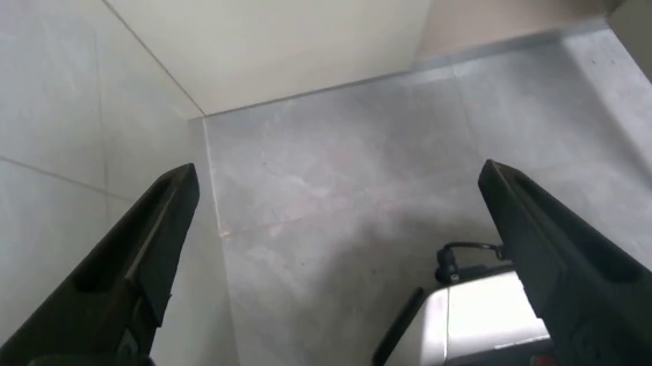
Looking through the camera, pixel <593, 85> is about 32 in away.
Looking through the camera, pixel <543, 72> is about 33 in away.
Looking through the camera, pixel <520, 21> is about 27 in away.
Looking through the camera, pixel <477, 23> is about 28 in away.
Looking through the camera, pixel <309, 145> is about 31 in away.
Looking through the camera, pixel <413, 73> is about 33 in away.
